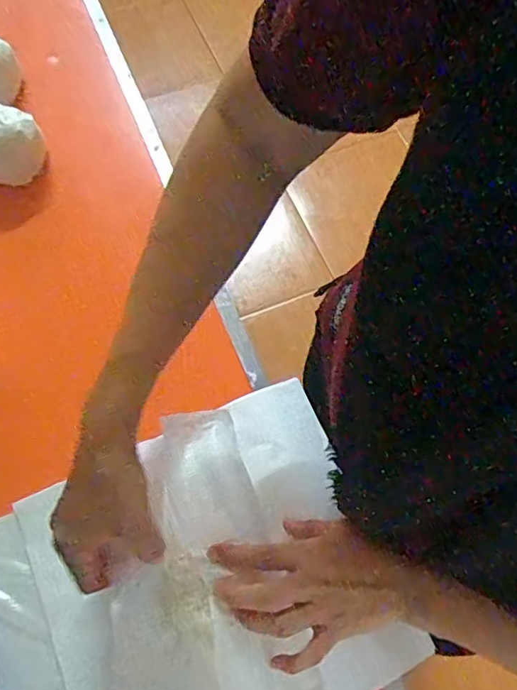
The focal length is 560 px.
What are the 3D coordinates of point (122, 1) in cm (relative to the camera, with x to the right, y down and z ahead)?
(-14.6, -37.3, 63.8)

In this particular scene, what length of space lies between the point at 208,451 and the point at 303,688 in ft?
0.618

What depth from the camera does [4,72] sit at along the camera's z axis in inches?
24.90

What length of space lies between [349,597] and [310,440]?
5.77 inches

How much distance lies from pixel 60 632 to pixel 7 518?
108 mm

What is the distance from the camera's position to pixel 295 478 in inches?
18.52

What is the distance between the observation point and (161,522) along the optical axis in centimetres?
40.3

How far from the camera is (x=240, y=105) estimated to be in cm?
34.4

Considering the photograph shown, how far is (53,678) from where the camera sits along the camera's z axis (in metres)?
0.421

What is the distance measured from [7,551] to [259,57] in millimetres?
414

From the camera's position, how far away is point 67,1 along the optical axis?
3.787 ft

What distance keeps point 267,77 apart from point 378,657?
39.9 cm

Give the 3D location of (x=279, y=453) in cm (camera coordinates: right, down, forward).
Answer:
(2.0, 9.6, 47.9)

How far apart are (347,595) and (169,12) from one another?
65.5 centimetres

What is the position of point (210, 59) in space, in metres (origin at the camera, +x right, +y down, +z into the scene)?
(-0.061, -0.372, 0.758)

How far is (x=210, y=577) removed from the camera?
393 mm

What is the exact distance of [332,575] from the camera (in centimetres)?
38.1

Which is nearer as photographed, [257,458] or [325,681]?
[325,681]

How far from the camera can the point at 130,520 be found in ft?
1.293
